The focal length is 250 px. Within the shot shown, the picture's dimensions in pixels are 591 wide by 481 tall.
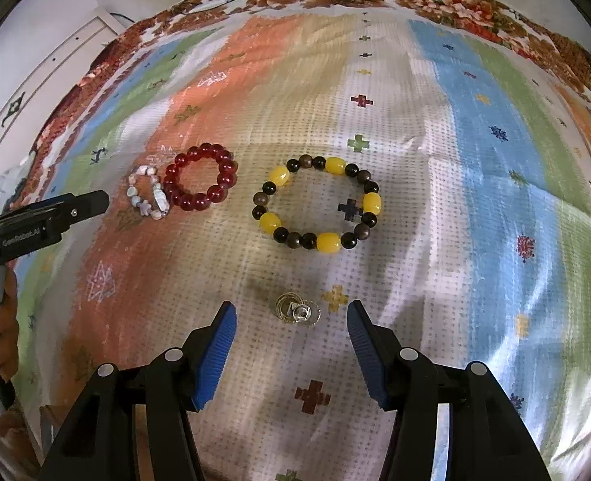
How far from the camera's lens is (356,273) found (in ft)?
0.457

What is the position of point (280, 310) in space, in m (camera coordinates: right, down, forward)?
(-0.009, 0.040, 0.139)

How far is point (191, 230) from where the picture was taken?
0.563 feet

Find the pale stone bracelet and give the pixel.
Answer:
(149, 198)

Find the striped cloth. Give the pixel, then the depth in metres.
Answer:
(477, 154), 0.153 metres

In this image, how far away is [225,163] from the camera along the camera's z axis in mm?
184

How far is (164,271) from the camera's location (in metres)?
0.162

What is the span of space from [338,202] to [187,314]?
12.3 centimetres

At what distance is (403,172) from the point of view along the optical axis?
157 mm

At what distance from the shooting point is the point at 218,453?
104 mm

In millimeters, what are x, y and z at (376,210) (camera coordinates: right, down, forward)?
(50, -19, 146)

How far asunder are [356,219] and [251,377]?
0.115 m

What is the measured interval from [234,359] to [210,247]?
0.248ft

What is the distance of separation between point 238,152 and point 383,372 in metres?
0.186

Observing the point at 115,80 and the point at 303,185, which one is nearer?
the point at 303,185

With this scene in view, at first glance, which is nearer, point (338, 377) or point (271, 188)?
point (338, 377)

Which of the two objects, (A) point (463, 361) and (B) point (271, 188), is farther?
(B) point (271, 188)

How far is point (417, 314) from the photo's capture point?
0.404 feet

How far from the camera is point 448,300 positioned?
0.400 feet
